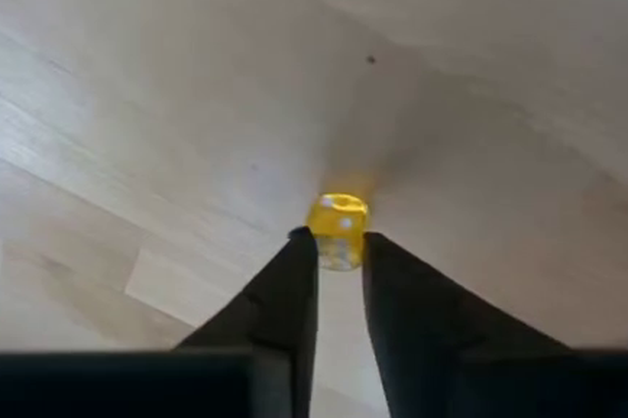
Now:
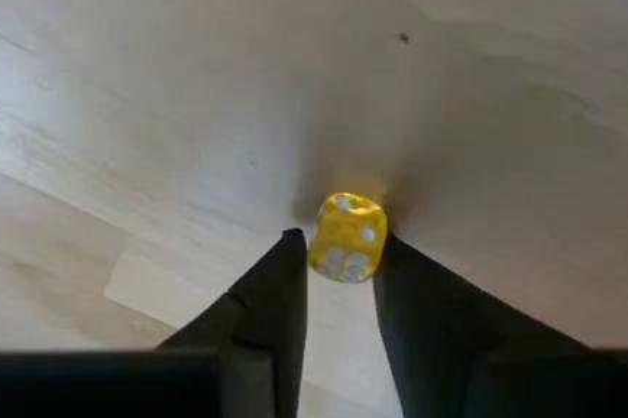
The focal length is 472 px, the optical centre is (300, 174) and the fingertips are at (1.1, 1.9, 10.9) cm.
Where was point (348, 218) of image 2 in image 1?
[334, 213]
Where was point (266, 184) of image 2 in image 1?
[268, 186]
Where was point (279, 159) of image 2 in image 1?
[279, 165]
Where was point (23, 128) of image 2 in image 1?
[62, 138]
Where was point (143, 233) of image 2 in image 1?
[162, 232]
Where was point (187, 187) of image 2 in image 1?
[200, 189]
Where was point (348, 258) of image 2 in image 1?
[334, 247]
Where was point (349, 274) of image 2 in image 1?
[335, 261]
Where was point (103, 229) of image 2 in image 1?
[126, 228]
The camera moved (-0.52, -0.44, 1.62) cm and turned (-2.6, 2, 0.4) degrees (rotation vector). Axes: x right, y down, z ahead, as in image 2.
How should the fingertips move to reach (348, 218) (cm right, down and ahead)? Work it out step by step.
Match in image 1: (334, 213)
Lens distortion: small
Without the rotation = (334, 213) rotated by (2.6, -2, -0.4) degrees = (318, 191)
Shift in x = 318 − 348 = -30 px
Pixels from centre = 318 − 300 = 18 px
Depth = (focal length × move right − pixels from centre × move ahead) / shift = (472 × (-0.52) − 18 × 1.62) / (-30) = (-245.44 − 29.16) / (-30) = -274.6 / (-30) = 9.2 cm
Right of the camera = (x − centre x) × depth / focal length = (348 − 300) × 9.2 / 472 = 0.9 cm
Down from the camera = (y − centre y) × depth / focal length = (218 − 174) × 9.2 / 472 = 0.9 cm
Offset = (right, down, depth) − fingertips = (0.9, 0.9, 9.2) − (1.1, 1.9, 10.9) = (-0.2, -1.0, -1.7) cm
Between the fingers? maybe
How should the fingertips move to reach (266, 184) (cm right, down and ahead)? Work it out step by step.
Match in image 1: (268, 186)
Lens distortion: small
Without the rotation = (268, 186) rotated by (2.6, -2, -0.4) degrees = (251, 165)
Shift in y = 165 − 184 = -19 px
Pixels from centre = 165 − 174 = -9 px
Depth = (focal length × move down − pixels from centre × move ahead) / shift = (472 × (-0.44) − (-9) × 1.62) / (-19) = (-207.68 − (-14.58)) / (-19) = -193.1 / (-19) = 10.2 cm
Right of the camera = (x − centre x) × depth / focal length = (266 − 300) × 10.2 / 472 = -0.7 cm
Down from the camera = (y − centre y) × depth / focal length = (184 − 174) × 10.2 / 472 = 0.2 cm
Offset = (right, down, depth) − fingertips = (-0.7, 0.2, 10.2) − (1.1, 1.9, 10.9) = (-1.8, -1.7, -0.7) cm
Between the fingers? maybe
